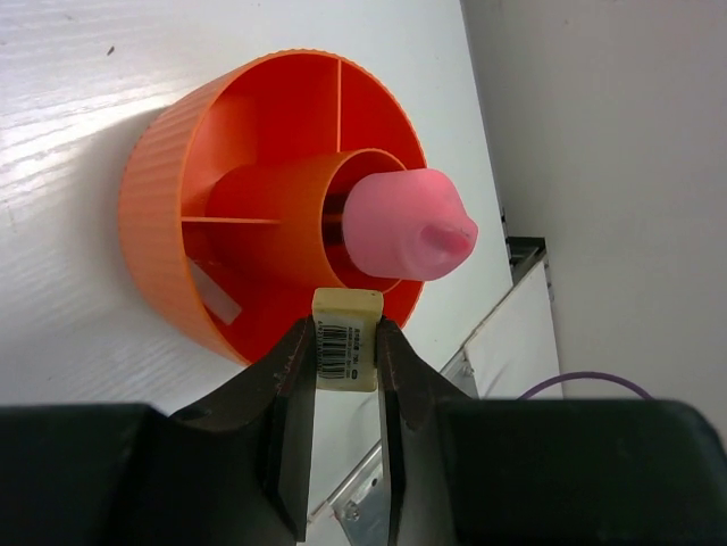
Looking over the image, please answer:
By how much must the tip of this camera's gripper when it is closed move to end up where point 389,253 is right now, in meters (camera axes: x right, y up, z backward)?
(0.014, 0.026, -0.010)

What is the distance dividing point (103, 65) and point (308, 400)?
0.651 feet

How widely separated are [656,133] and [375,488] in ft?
1.413

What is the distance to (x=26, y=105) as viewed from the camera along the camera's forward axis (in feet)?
0.640

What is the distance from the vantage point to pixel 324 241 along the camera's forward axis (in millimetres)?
182

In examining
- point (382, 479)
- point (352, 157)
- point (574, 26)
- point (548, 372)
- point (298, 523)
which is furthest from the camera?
point (548, 372)

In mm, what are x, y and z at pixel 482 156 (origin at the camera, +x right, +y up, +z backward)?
(121, 123, -469)

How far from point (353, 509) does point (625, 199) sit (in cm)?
42.2

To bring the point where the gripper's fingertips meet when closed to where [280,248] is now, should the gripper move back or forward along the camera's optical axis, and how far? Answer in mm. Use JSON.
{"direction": "forward", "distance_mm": 39}

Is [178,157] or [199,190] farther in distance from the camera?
[199,190]

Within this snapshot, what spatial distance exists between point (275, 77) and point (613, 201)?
1.408 ft

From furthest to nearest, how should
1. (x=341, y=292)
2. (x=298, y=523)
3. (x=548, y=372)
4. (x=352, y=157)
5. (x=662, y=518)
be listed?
(x=548, y=372), (x=352, y=157), (x=341, y=292), (x=298, y=523), (x=662, y=518)

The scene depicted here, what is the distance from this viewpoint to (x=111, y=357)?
226mm

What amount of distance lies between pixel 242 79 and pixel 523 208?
0.435 meters

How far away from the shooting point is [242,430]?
0.060m

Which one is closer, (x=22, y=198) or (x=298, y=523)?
(x=298, y=523)

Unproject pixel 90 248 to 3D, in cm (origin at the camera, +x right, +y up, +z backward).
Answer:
(-13.6, 1.2, -21.6)

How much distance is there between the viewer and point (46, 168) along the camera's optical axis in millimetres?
201

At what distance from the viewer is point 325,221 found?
0.589 feet

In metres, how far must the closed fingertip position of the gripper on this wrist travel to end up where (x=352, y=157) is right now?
0.073

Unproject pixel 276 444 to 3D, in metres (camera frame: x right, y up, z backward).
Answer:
(-0.017, -0.031, -0.081)

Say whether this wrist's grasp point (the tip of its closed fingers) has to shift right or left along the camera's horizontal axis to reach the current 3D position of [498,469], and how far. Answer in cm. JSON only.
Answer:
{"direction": "right", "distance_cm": 1.6}

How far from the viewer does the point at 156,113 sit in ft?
0.767

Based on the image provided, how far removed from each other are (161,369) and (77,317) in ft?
0.169

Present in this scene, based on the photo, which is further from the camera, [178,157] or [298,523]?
[178,157]

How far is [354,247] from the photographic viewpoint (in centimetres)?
16.9

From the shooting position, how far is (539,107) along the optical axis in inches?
19.52
